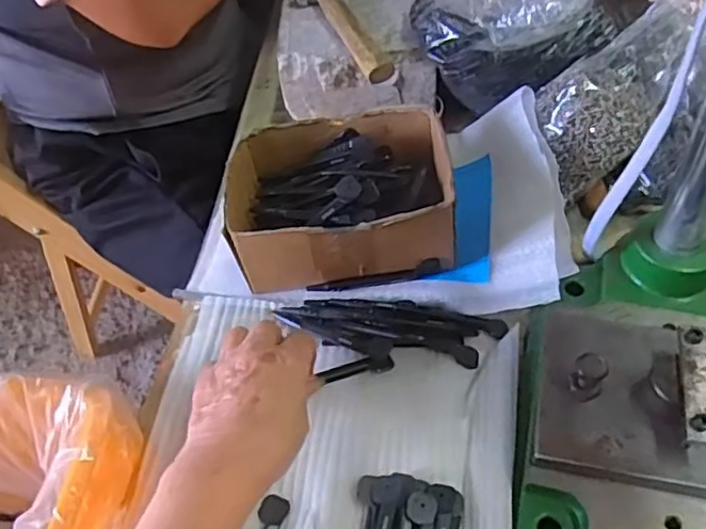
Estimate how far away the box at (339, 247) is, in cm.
51.0
